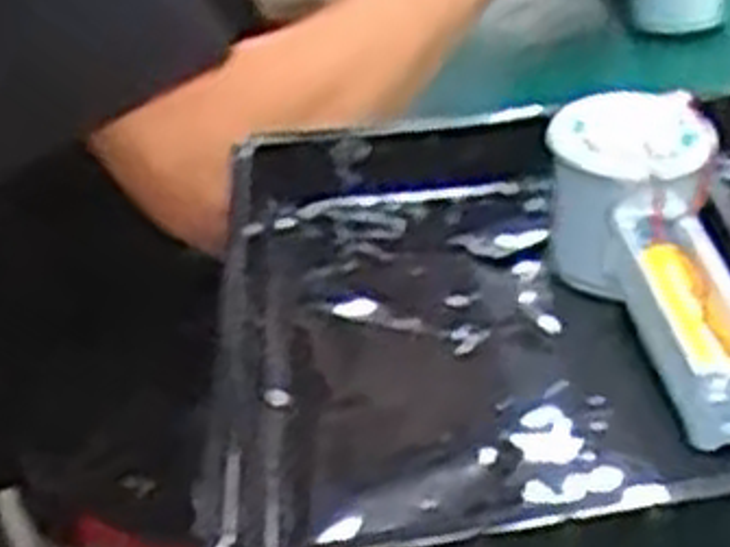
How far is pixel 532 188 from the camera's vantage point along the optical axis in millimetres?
604

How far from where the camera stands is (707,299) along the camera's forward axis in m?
0.495

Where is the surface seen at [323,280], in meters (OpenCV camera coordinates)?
(-0.015, 0.003, 0.604)

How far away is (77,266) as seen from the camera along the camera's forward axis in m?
0.918

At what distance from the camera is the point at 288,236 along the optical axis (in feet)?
2.087

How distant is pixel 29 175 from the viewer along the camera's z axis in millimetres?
903

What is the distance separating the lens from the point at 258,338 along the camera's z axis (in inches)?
21.51

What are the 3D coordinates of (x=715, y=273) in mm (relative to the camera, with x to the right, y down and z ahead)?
(118, 0, 499)

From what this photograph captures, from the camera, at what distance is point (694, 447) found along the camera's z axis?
1.547 feet

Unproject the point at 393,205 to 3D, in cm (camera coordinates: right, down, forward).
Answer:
(1.3, -2.8, 64.2)

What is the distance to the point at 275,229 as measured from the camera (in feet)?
2.092

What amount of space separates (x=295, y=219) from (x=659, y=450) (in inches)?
8.55

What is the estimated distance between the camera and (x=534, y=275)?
2.010 ft
